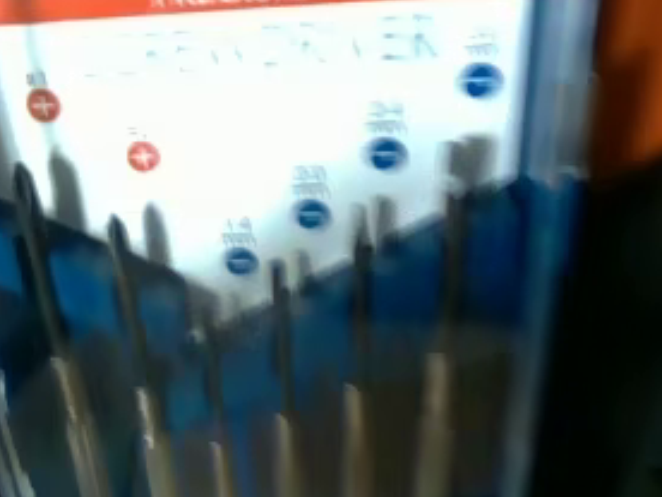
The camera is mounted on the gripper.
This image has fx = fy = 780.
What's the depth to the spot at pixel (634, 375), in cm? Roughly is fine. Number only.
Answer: 14
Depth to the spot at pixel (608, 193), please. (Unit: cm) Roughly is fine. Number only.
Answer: 12
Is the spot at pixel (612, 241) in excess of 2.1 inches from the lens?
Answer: Yep
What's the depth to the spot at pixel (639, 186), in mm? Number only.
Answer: 123
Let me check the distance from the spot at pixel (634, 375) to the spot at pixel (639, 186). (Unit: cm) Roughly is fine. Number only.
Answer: 3
